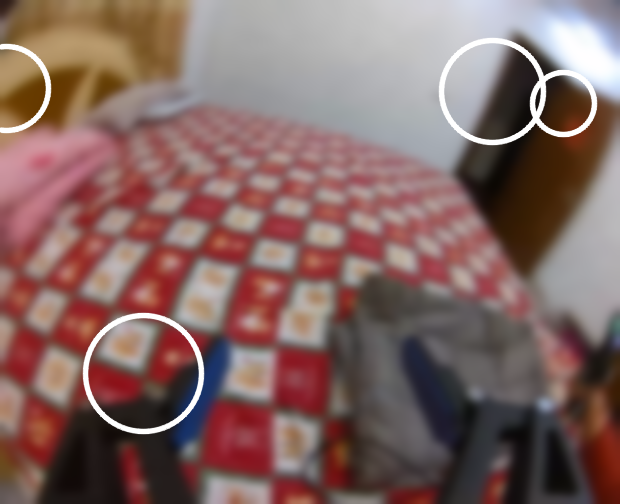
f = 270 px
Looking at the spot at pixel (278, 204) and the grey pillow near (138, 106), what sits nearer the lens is the spot at pixel (278, 204).
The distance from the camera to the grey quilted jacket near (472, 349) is 425 mm.
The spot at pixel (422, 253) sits 655 mm from the camera.
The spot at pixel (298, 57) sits 1591 mm from the camera.
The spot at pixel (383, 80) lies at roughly 1674 mm from the camera.
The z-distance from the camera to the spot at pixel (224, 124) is 1073 mm.
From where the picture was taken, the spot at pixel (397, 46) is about 1476 mm away.
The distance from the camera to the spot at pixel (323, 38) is 1485 mm.
